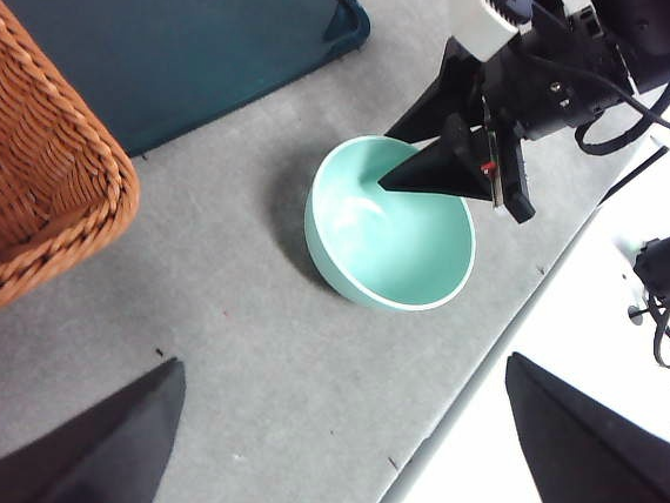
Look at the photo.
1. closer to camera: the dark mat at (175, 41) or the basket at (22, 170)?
the basket
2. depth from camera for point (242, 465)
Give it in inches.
around 11.8 inches
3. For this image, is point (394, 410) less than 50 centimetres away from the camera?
yes
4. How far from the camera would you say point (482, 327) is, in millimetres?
around 408 millimetres
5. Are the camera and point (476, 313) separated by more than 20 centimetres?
yes
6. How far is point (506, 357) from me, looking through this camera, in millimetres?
around 407 millimetres
